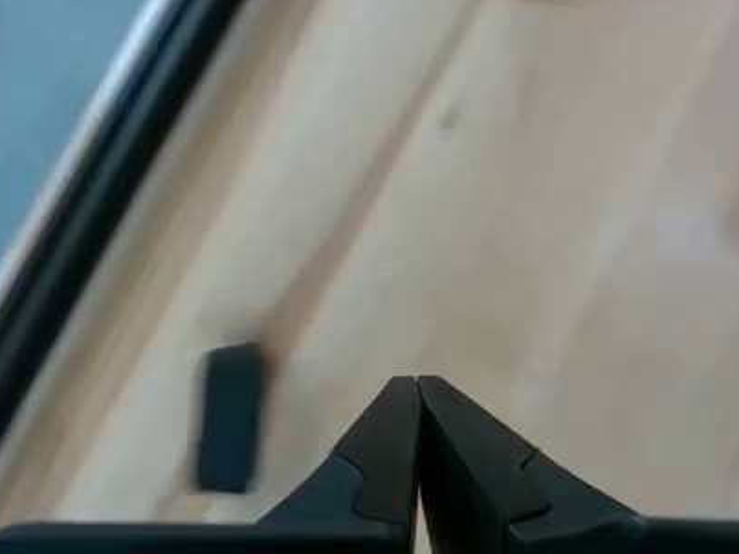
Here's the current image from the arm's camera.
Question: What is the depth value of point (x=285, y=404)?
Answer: 22.7cm

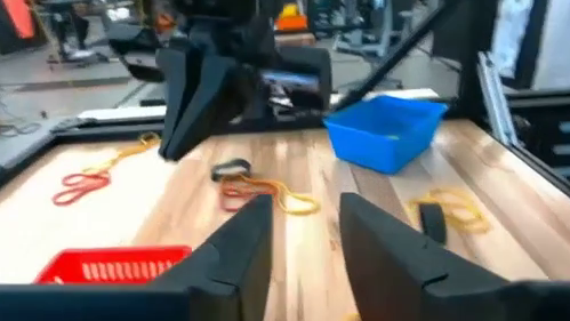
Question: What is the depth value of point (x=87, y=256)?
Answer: 29.4cm

